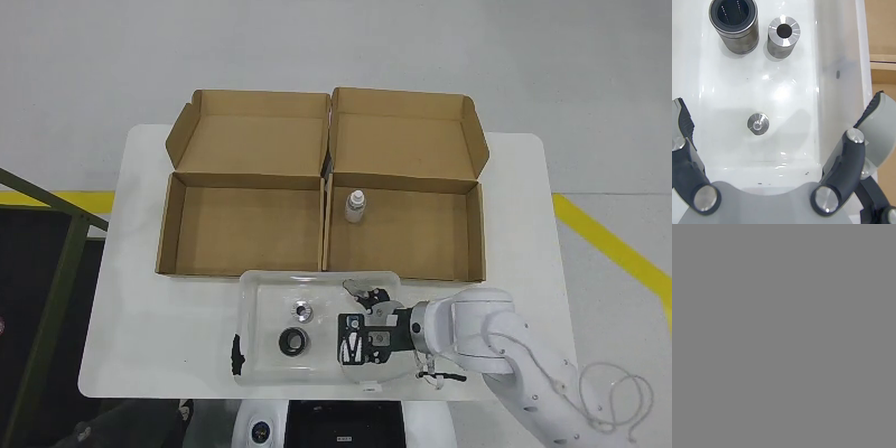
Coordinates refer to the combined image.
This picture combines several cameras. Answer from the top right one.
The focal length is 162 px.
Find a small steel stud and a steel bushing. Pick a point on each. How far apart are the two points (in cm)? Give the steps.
Small steel stud: at (758, 124), depth ≈ 17.9 cm
Steel bushing: at (783, 36), depth ≈ 19.5 cm
Gap in the image plane ≈ 10.6 cm
Depth gap = 19.5 - 17.9 = 1.6 cm
Distance = √(gap in the image plane² + depth gap²) = √(10.6² + 1.6²) = 10.7 cm
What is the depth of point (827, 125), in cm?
21.4
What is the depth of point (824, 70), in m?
0.229
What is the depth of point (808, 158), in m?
0.228
